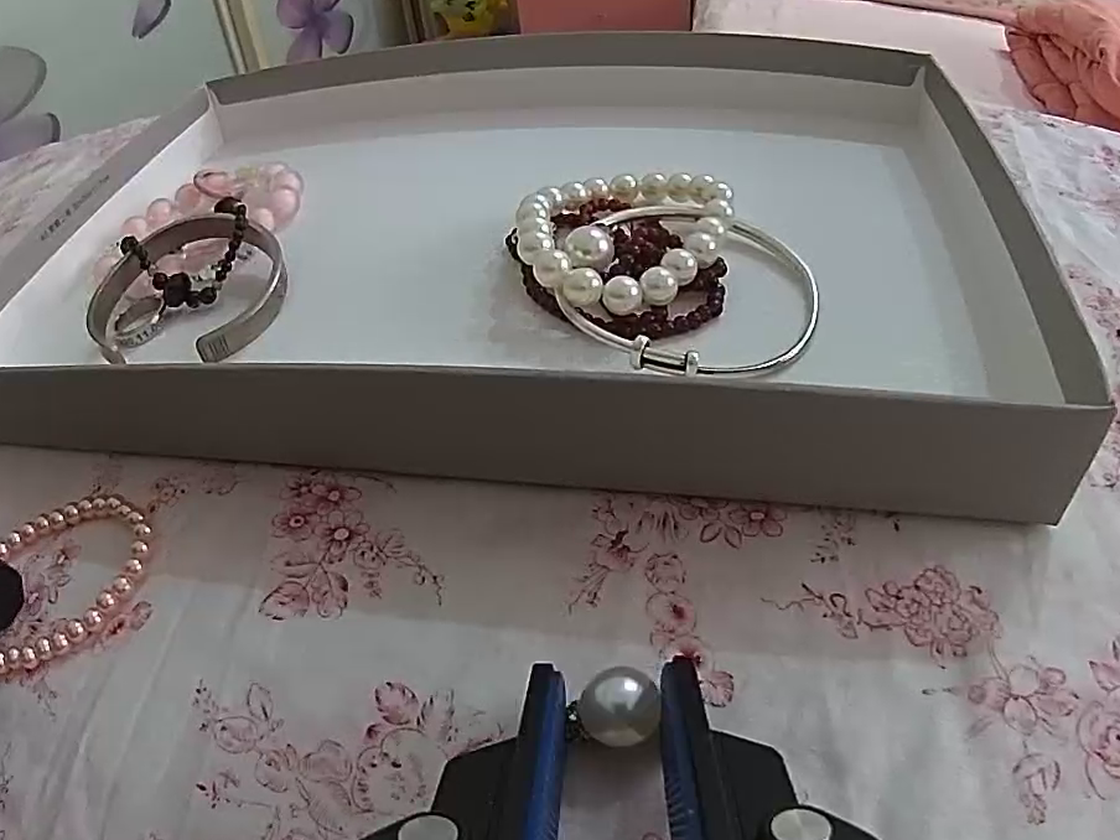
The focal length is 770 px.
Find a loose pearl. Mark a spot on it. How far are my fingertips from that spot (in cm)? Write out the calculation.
Where the fingertips would meet: pixel (619, 705), depth ≈ 12.9 cm
Loose pearl: pixel (618, 708), depth ≈ 11.7 cm
Ahead = object depth - fingertip depth = 11.7 - 12.9 = -1.2 cm
Right of the fingertips ≈ 0.0 cm
Down from the fingertips ≈ -0.3 cm
Straight-line distance = √(ahead² + right² + down²) = √((-1.2)² + 0.0² + (-0.3)²) = 1.2 cm
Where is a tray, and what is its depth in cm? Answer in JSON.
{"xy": [492, 435], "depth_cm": 14.5}
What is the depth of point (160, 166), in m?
0.271
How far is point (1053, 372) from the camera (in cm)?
14.5
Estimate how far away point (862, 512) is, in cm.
15.0
